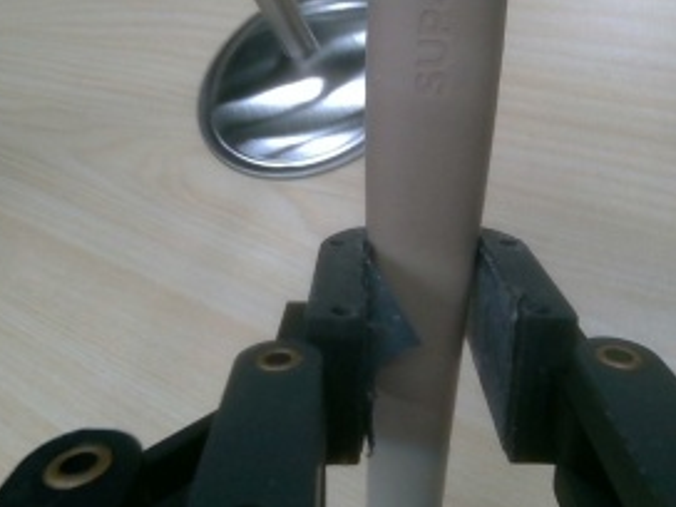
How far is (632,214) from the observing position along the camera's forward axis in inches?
8.06

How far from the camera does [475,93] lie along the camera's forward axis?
81 mm

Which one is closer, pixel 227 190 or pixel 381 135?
pixel 381 135

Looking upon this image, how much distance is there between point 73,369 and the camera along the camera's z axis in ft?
0.928

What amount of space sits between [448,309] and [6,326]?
30.3 centimetres

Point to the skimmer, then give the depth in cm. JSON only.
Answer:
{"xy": [438, 125], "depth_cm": 8.3}

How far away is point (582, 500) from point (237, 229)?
22.8 cm

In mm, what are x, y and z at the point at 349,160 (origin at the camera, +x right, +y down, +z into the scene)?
(6, -46, 266)

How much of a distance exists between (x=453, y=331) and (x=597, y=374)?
0.029 meters

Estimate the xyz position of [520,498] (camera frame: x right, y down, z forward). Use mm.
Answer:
(63, 84, 183)

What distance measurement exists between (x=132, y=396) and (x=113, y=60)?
23.7 cm

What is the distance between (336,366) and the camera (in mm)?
76

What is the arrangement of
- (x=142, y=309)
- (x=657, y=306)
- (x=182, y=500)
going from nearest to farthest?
(x=182, y=500), (x=657, y=306), (x=142, y=309)

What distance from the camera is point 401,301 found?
0.301 ft

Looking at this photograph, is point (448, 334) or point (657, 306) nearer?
point (448, 334)

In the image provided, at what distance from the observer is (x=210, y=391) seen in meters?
0.247

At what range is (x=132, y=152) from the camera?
330 mm

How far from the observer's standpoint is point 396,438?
98 mm
